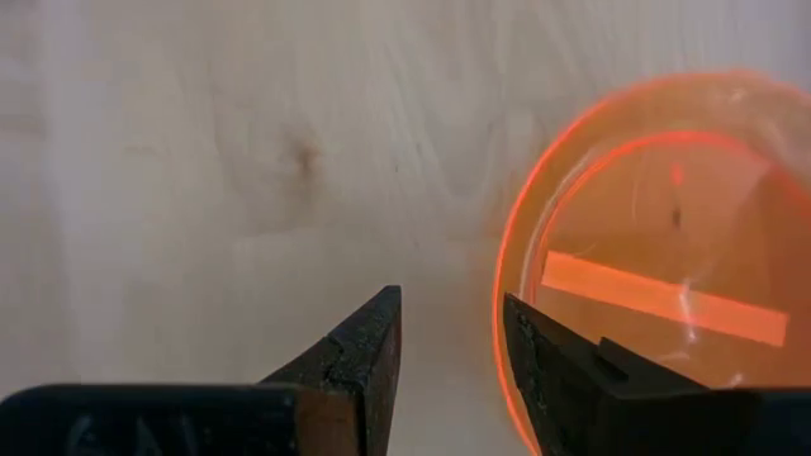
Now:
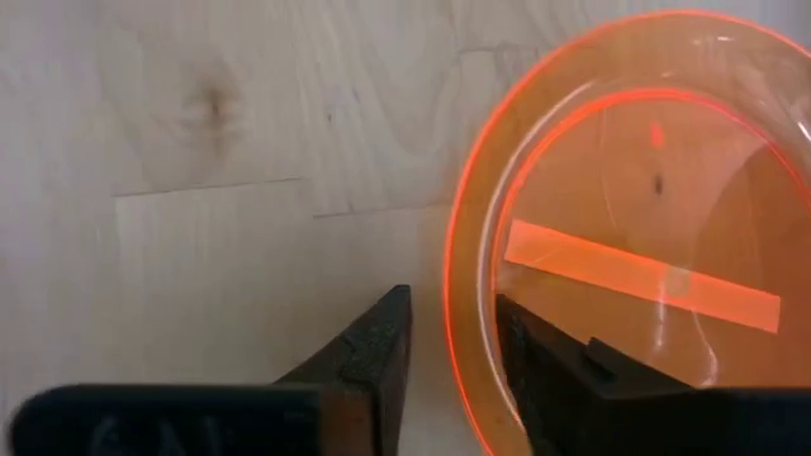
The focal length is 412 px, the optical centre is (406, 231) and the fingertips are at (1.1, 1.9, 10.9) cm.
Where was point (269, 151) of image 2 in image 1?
[349, 198]
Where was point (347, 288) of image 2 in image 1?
[412, 308]
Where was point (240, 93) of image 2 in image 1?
[325, 150]
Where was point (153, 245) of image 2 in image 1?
[262, 274]
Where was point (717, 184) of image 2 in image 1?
[730, 216]
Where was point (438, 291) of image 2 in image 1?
[487, 313]
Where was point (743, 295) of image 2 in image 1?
[751, 313]
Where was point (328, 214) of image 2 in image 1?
[397, 248]
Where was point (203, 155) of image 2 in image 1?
[296, 202]
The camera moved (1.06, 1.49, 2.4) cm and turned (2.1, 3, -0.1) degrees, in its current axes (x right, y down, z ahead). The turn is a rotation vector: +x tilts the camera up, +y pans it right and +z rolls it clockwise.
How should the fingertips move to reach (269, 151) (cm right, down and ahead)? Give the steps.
Same point in image 1: (349, 198)
Lens distortion: small
Corrected for the turn = (349, 198) rotated by (-2.1, -3, 0.1) degrees = (327, 213)
Disparity in y = 213 - 151 = 62 px
Pixels from centre = 213 - 231 = -18 px
Depth = (focal length × move down - pixels from centre × move ahead) / disparity = (412 × 1.49 - (-18) × 2.4) / 62 = (613.88 - (-43.2)) / 62 = 657.08 / 62 = 10.6 cm
Right of the camera = (x - centre x) × depth / focal length = (269 - 406) × 10.6 / 412 = -3.5 cm
Down from the camera = (y - centre y) × depth / focal length = (151 - 231) × 10.6 / 412 = -2.1 cm
Offset = (right, down, depth) - fingertips = (-3.5, -2.1, 10.6) - (1.1, 1.9, 10.9) = (-4.6, -4.0, -0.3) cm
Between the fingers? no
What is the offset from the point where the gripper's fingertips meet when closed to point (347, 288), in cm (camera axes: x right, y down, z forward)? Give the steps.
Same point in image 1: (412, 308)
Lens distortion: small
Corrected for the turn = (412, 308) rotated by (-2.1, -3, 0.1) degrees = (390, 324)
Disparity in x = 390 - 347 = 43 px
Pixels from centre = 390 - 406 = -16 px
Depth = (focal length × move right - pixels from centre × move ahead) / disparity = (412 × 1.06 - (-16) × 2.4) / 43 = (436.72 - (-38.4)) / 43 = 475.12 / 43 = 11.0 cm
Right of the camera = (x - centre x) × depth / focal length = (347 - 406) × 11.0 / 412 = -1.6 cm
Down from the camera = (y - centre y) × depth / focal length = (288 - 231) × 11.0 / 412 = 1.5 cm
Offset = (right, down, depth) - fingertips = (-1.6, 1.5, 11.0) - (1.1, 1.9, 10.9) = (-2.7, -0.4, 0.1) cm
Between the fingers? maybe
